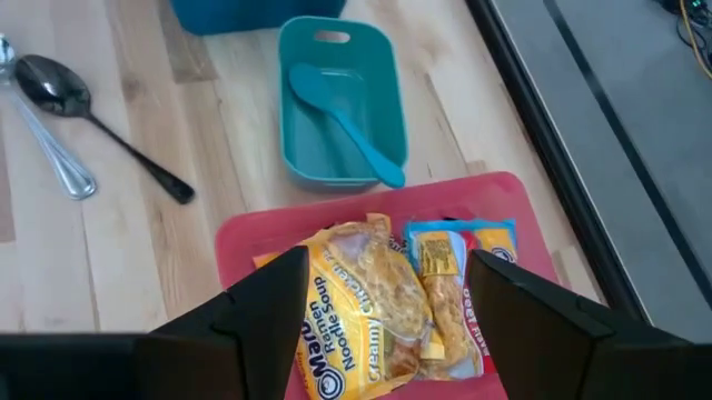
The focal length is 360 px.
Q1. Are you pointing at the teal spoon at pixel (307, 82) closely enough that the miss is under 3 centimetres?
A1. No

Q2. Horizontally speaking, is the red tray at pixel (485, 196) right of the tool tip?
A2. Yes

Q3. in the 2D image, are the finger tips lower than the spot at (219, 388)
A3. No

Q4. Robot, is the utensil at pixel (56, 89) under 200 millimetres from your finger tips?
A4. No

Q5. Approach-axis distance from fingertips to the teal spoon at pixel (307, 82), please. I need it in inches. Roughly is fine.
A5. Approximately 11 inches

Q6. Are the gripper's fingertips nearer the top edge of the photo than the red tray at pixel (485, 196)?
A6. No

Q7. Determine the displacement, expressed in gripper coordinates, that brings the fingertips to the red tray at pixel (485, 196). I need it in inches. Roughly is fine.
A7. 4 inches right, 2 inches down, 9 inches forward

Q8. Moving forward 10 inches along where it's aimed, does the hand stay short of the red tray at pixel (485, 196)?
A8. No

